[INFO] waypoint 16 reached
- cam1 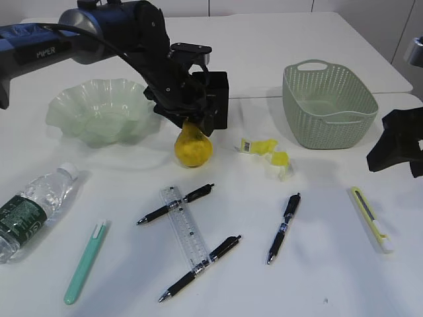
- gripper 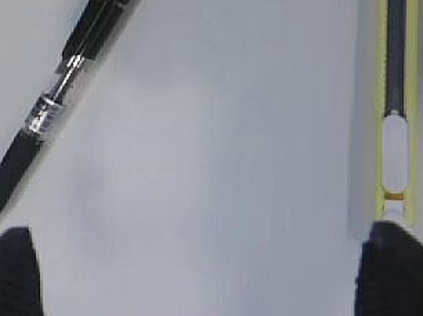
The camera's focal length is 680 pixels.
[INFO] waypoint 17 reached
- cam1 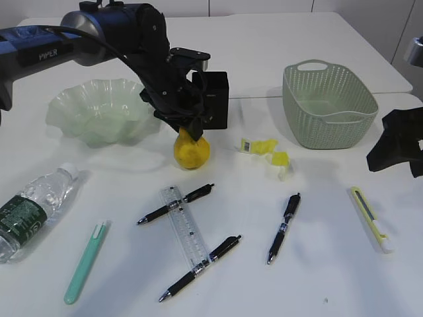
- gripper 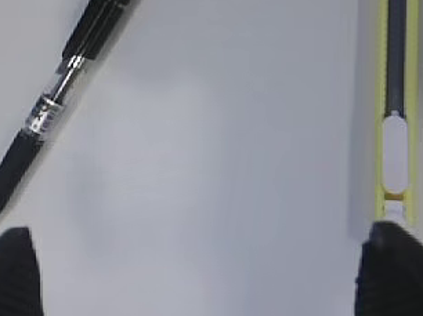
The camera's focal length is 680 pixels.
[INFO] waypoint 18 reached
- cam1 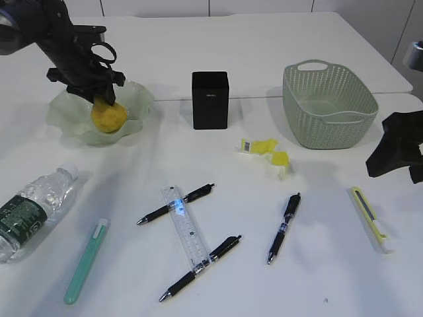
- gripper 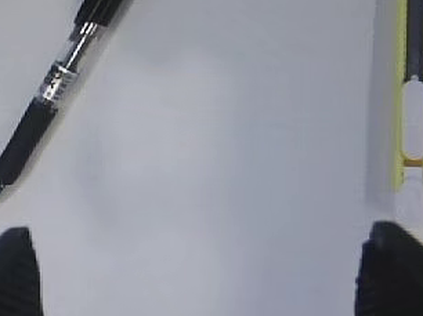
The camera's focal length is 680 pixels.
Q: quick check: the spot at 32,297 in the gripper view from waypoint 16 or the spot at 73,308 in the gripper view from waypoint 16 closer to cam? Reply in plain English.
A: The nearer one is the spot at 32,297 in the gripper view from waypoint 16.
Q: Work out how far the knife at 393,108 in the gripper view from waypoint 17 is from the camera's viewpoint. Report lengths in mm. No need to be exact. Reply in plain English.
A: Depth: 248 millimeters.
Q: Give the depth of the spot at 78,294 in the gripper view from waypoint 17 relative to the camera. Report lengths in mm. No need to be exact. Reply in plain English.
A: The camera is 297 millimeters from the spot at 78,294 in the gripper view from waypoint 17.
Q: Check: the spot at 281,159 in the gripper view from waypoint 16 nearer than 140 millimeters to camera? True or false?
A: false
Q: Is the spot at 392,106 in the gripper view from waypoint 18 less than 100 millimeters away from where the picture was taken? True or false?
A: false
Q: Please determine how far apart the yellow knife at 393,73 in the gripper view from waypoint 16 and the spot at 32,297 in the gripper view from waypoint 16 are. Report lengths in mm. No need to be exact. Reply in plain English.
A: Around 174 millimeters.
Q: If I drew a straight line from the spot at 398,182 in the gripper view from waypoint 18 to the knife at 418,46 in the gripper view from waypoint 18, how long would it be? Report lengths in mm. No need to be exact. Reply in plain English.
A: Approximately 50 millimeters.
